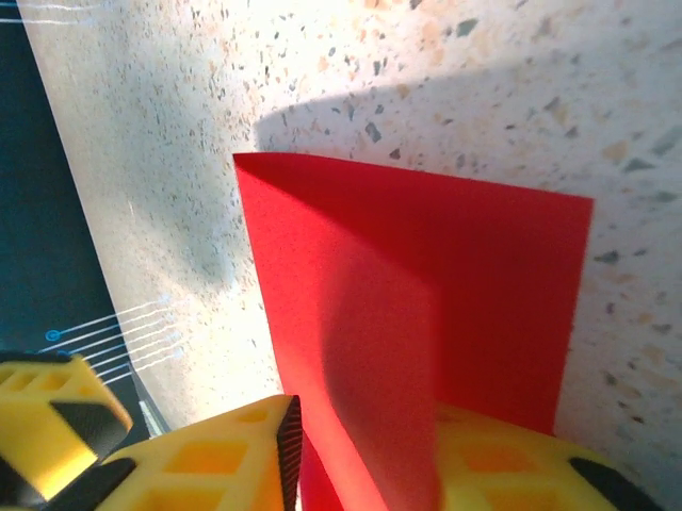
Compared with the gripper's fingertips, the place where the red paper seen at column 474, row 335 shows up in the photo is higher.
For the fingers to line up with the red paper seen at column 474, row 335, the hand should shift 0.9 inches to the right.
